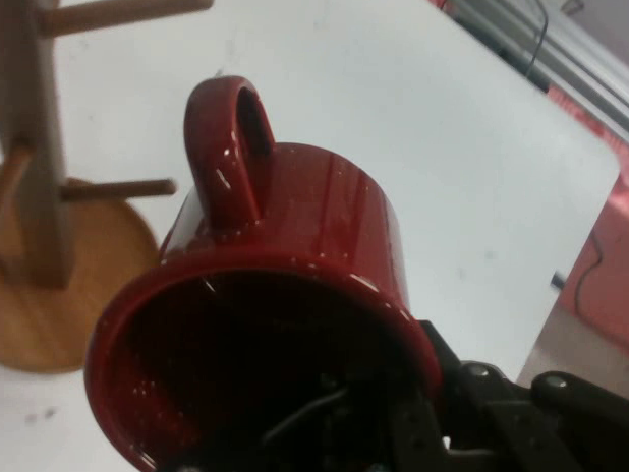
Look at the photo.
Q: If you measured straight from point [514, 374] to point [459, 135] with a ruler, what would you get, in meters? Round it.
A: 0.24 m
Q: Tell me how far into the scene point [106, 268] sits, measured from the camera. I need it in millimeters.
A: 452 mm
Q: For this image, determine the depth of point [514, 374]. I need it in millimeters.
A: 537 mm
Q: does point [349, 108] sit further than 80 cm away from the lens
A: no
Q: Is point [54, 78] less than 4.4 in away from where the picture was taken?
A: no
